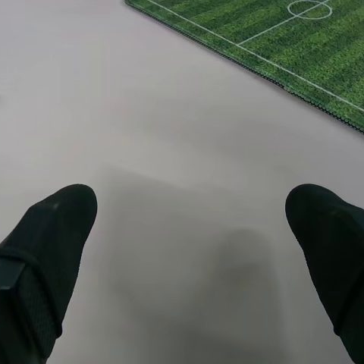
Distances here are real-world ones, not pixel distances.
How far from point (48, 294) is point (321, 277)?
70 millimetres

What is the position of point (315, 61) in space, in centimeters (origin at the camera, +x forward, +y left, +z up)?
(19.5, -8.6, 7.8)

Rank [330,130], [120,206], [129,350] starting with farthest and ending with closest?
[330,130], [120,206], [129,350]

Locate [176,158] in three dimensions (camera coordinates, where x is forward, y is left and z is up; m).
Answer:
(0.143, 0.003, 0.011)

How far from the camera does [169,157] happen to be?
5.66 inches

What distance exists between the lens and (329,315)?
7.8 cm

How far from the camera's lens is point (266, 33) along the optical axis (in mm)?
221

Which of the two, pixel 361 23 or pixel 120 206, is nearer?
pixel 120 206

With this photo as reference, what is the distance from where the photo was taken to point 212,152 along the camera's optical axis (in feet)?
0.477

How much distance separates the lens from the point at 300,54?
0.201 metres

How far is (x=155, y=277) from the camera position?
0.105 m

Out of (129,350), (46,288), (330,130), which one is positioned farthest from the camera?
(330,130)

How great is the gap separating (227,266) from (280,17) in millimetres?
214

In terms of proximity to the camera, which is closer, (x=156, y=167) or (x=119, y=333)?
(x=119, y=333)

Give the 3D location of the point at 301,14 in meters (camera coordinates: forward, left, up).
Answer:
(0.241, -0.095, 0.134)

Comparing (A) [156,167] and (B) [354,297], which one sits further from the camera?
(A) [156,167]

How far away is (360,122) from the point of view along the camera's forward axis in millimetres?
157

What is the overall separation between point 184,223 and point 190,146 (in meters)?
0.045

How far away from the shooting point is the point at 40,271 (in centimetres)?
6.2

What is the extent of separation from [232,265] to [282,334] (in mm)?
27

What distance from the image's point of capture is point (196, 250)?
0.113 metres

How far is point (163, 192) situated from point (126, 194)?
0.052ft

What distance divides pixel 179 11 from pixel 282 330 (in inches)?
9.71
